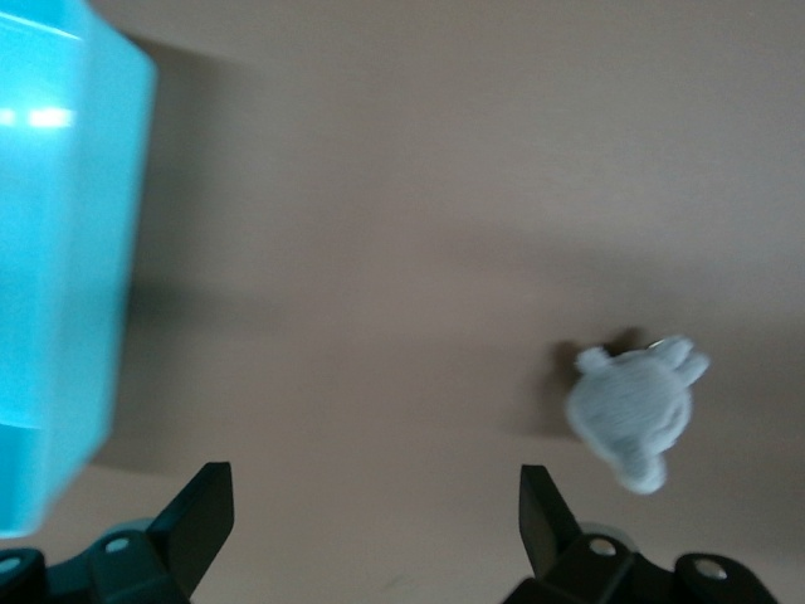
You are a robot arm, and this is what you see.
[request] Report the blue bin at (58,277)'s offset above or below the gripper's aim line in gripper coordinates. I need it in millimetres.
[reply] up by 70 millimetres
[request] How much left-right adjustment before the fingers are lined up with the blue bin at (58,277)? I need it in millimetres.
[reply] left by 181 millimetres
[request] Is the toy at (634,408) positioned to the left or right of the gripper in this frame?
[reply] right
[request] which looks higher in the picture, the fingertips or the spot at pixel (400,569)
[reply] the fingertips
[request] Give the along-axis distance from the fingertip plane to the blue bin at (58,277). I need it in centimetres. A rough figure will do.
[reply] 11 centimetres
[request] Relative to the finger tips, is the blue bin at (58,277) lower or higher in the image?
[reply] higher
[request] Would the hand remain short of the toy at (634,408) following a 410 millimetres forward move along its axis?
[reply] nope
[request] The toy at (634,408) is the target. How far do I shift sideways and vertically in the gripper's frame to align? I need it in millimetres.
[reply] right by 179 millimetres; down by 30 millimetres
